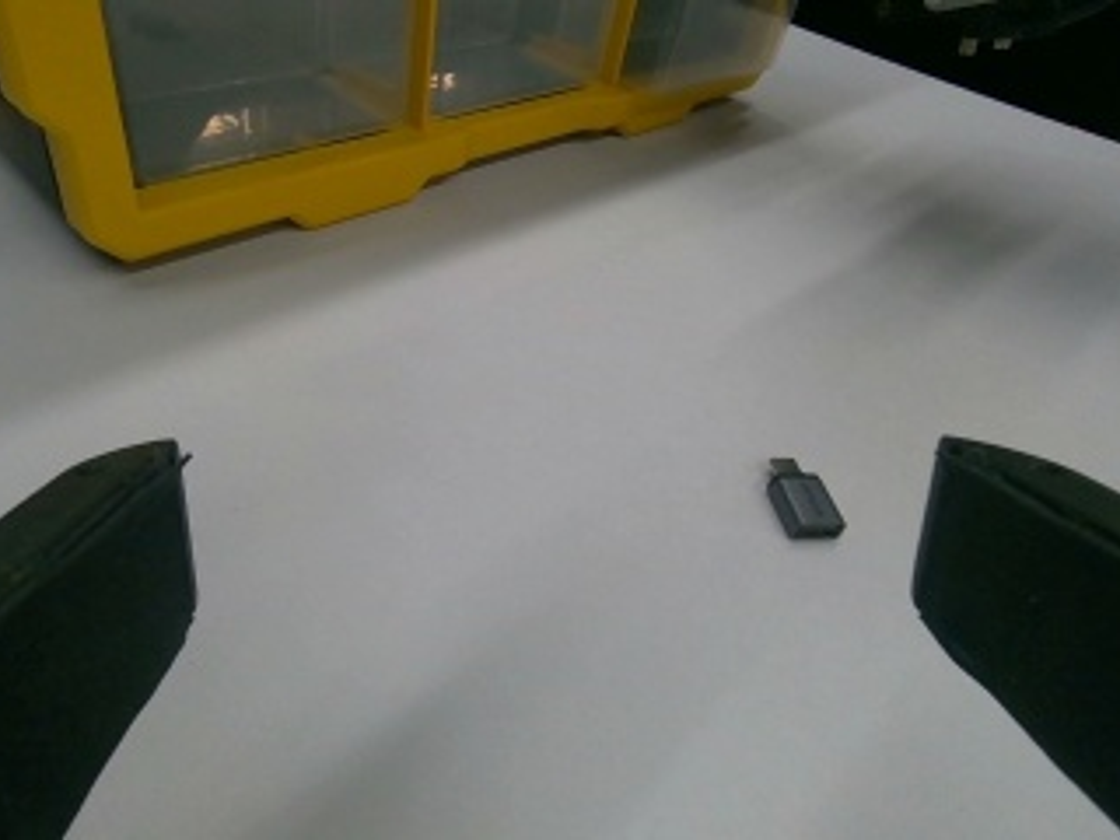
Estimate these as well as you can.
In this image, the depth of the plug is roughly 0.20 m.
